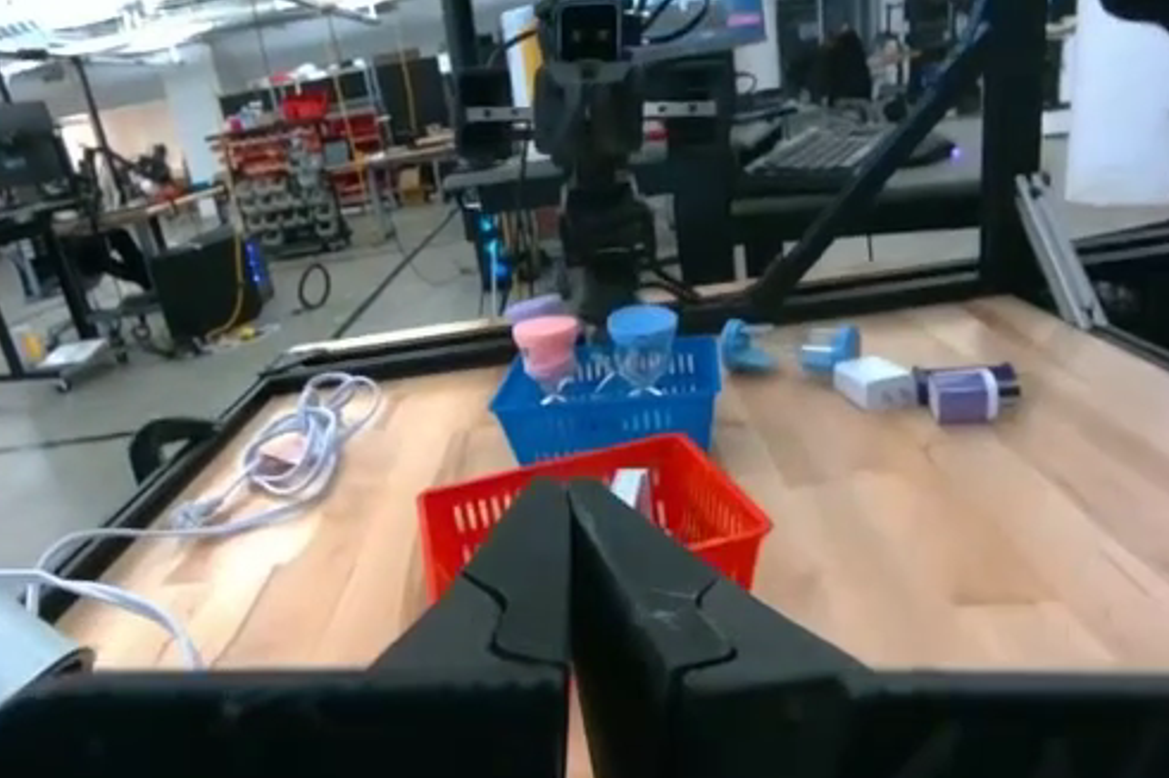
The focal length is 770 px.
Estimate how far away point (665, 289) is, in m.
0.81
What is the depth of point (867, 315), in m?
0.72
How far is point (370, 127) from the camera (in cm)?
504.5
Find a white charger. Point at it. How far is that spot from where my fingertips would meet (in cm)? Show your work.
Where the fingertips would meet: at (571, 508), depth ≈ 11.0 cm
White charger: at (870, 379), depth ≈ 53.0 cm
Forward = object depth − fingertip depth = 53.0 − 11.0 = 42.0 cm
Right of the fingertips ≈ 24.6 cm
Down from the fingertips ≈ -1.5 cm
Total distance = √(forward² + right² + down²) = √(42.0² + 24.6² + (-1.5)²) = 48.7 cm
